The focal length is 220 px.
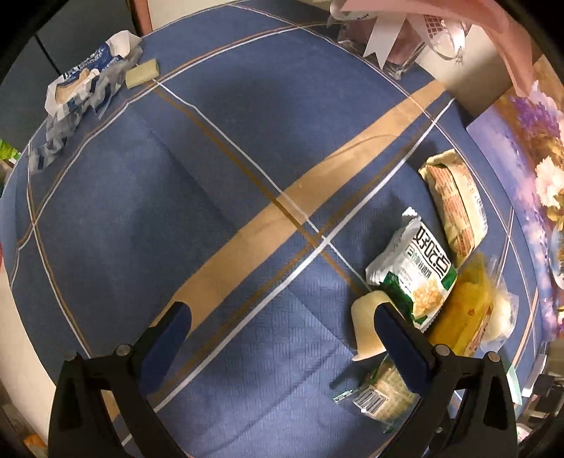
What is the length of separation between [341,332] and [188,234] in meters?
0.127

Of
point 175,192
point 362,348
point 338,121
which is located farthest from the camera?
point 338,121

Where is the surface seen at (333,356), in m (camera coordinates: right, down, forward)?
(0.037, 0.082, 0.135)

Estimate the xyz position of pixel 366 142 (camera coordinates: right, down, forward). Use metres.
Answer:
(0.076, -0.088, 0.168)

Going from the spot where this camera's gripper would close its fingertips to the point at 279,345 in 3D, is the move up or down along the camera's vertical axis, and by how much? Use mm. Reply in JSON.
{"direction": "down", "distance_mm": 35}

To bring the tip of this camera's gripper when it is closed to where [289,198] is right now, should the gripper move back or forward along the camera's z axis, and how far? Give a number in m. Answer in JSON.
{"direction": "forward", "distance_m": 0.020}

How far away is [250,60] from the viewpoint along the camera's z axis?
17.5 centimetres

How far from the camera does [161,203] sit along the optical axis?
0.139 meters

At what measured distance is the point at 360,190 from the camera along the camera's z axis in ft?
0.520

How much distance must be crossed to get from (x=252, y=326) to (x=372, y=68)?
319mm

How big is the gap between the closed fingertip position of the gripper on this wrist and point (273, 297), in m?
0.009

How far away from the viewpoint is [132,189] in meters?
0.138

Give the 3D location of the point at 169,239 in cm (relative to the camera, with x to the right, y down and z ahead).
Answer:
(-7.7, -0.1, 13.6)

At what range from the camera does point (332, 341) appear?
13.7 cm

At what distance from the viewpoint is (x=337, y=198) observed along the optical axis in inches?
6.10

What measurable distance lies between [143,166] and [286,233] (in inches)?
5.03

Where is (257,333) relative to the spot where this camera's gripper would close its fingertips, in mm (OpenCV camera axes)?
(-15, 25, 2)

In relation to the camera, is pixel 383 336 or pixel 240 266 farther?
pixel 240 266

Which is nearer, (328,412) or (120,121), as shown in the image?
(328,412)

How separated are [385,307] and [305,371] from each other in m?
0.077

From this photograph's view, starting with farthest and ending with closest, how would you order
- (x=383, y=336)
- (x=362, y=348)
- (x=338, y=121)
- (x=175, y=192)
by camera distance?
(x=338, y=121) → (x=175, y=192) → (x=362, y=348) → (x=383, y=336)

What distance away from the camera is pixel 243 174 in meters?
0.150

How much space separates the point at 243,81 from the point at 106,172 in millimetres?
154

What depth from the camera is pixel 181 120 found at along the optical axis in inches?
6.03

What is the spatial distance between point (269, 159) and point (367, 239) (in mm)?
94

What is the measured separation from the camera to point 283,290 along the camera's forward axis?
0.139 meters

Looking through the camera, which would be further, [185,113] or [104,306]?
[185,113]
